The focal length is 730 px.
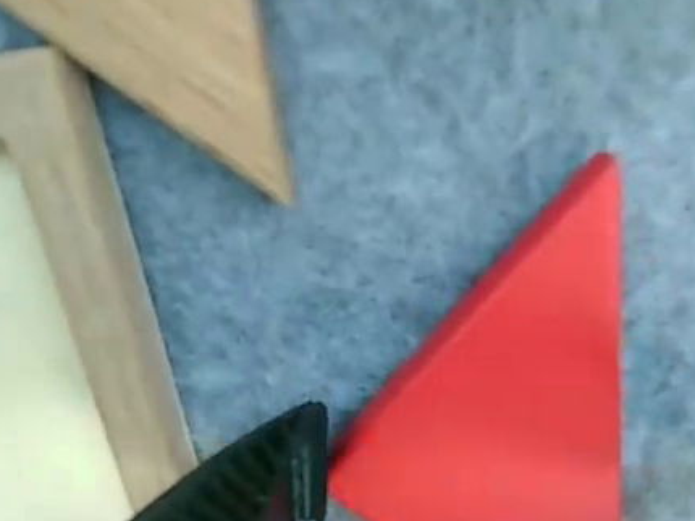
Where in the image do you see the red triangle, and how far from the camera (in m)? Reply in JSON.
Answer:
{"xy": [516, 418], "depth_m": 0.111}

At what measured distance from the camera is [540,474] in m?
0.114

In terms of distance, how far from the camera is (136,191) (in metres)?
0.110

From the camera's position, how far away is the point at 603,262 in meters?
0.101

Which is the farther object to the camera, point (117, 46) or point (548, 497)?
point (548, 497)

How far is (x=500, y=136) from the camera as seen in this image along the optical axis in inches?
4.05

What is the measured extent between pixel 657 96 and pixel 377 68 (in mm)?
38

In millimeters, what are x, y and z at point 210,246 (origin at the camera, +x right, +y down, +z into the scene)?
(-21, -2, 112)

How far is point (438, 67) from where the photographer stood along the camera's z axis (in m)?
0.100

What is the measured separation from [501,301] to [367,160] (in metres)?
0.028

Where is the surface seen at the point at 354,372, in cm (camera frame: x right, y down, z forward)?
(0.1, 1.8, 11.8)

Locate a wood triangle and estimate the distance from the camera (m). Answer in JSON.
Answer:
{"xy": [168, 36], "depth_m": 0.093}

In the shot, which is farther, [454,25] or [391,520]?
[391,520]

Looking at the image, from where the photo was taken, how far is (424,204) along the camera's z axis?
0.351 ft

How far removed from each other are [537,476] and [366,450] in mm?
28

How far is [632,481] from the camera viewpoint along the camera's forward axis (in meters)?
0.121

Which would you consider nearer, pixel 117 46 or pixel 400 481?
pixel 117 46

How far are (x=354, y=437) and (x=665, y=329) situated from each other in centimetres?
5.1

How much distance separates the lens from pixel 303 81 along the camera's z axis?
10.2 centimetres
